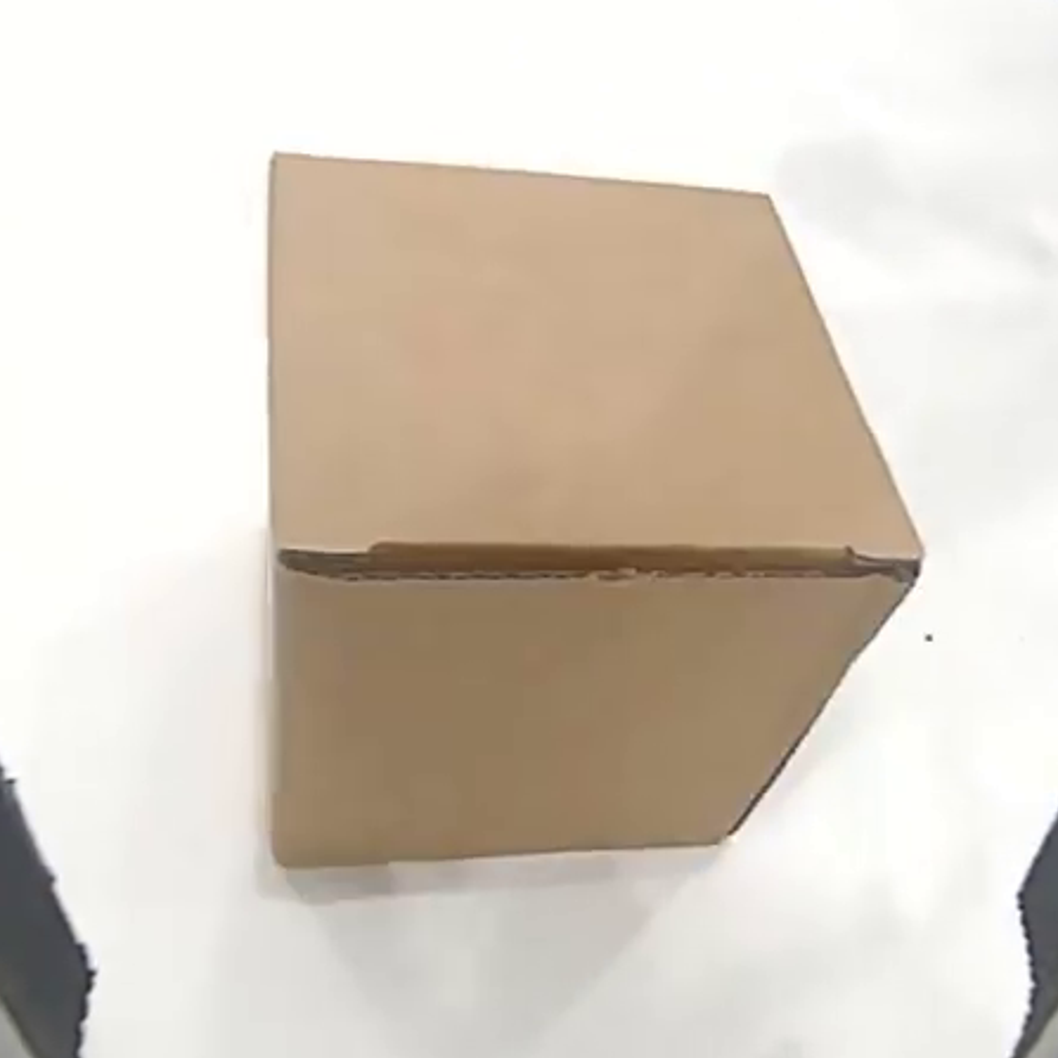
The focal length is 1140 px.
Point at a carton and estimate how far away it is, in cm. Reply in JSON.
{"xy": [557, 507], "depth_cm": 14.0}
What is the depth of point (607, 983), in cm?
19.3
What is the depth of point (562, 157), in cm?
33.3
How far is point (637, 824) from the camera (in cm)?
19.7
